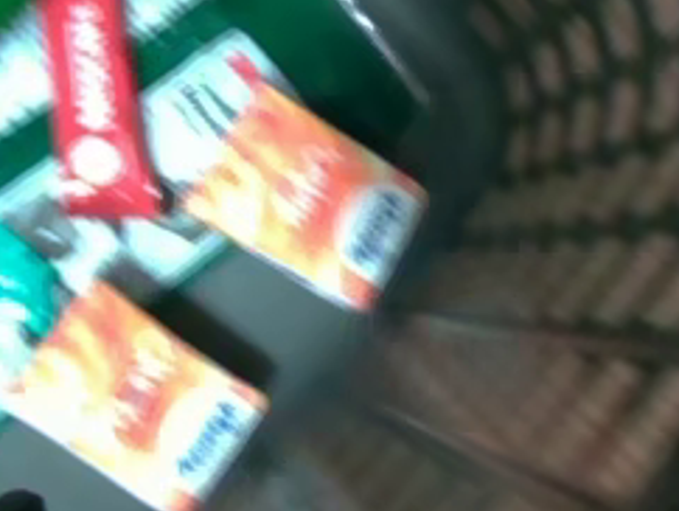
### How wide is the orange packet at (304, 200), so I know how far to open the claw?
53 mm

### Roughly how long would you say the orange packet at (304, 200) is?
75 mm

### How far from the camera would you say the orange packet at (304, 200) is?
325 mm

